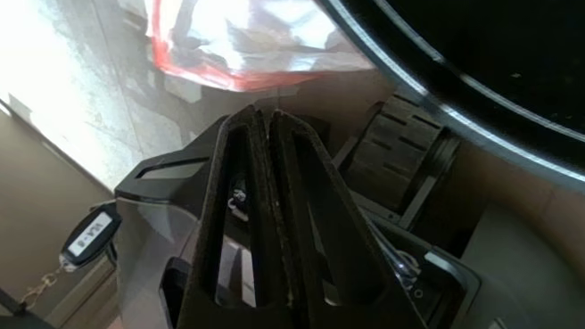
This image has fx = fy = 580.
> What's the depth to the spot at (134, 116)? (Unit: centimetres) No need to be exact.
Somewhere near 96 cm.
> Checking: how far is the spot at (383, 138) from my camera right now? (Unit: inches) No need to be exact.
Depth: 20 in.
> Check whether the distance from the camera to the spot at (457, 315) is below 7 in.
nope
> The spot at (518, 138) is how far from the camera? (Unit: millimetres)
It's roughly 199 mm from the lens.
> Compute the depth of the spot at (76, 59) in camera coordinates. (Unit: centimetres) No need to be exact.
It's 94 cm away.
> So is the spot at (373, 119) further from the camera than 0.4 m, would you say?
yep
